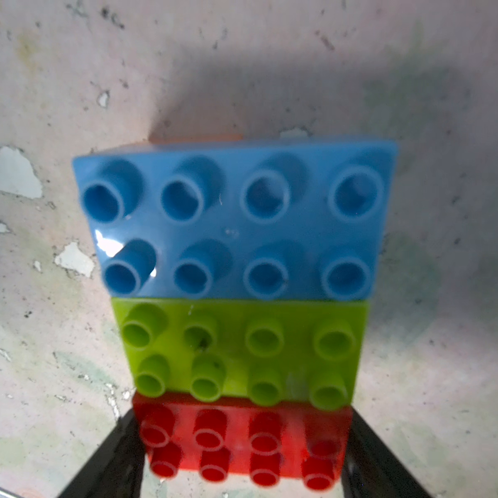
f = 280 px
For the fingers to line up with the red brick, the hand should shift 0.003 metres right.
